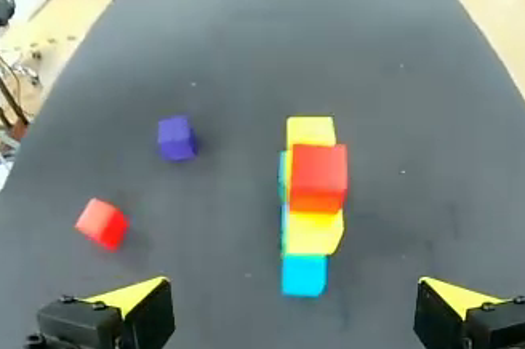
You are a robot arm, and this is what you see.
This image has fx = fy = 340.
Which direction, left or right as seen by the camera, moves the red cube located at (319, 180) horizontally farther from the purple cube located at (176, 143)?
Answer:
right
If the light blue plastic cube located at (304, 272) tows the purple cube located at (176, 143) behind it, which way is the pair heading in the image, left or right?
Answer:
right
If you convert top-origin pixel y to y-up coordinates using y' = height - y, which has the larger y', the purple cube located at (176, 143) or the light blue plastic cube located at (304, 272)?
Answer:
the purple cube
